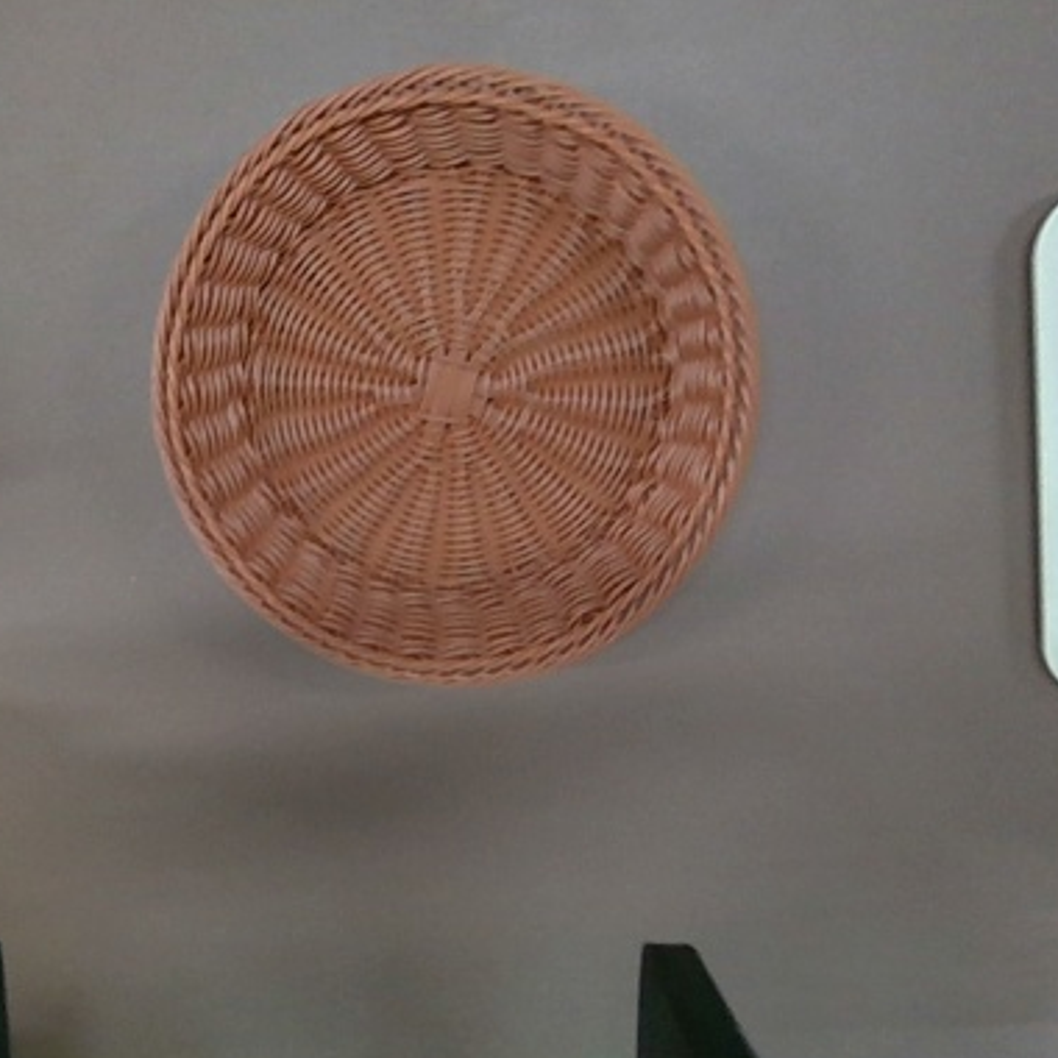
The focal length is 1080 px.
Could a parallel gripper set to 20 centimetres close around the basket at (246,527)?

no

Looking at this photo, what's the depth of the basket at (246,527)?

Depth: 56.8 centimetres.

